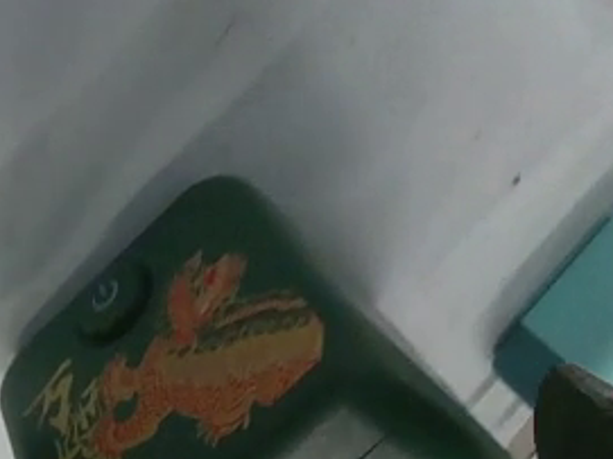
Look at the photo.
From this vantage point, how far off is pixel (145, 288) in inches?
5.9 inches, roughly.
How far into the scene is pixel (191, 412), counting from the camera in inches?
Maybe 5.1 inches.
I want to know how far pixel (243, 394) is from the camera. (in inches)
Roughly 5.0 inches.
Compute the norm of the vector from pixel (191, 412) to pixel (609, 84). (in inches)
It comes to 4.4 inches.
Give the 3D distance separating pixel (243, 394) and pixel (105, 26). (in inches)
2.4 inches or so.
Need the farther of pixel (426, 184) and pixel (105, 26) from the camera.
The farther one is pixel (426, 184).
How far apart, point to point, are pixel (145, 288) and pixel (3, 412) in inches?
That's roughly 1.3 inches.
